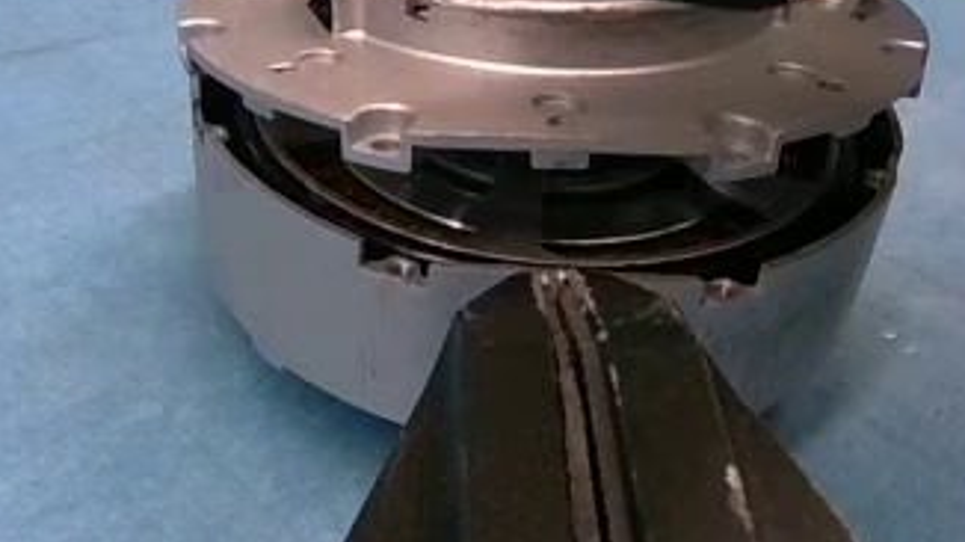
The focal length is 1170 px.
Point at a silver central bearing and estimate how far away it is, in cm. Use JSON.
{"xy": [430, 128], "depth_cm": 11.0}
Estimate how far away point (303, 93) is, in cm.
11.6
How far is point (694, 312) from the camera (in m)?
0.12
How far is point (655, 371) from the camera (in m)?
0.08
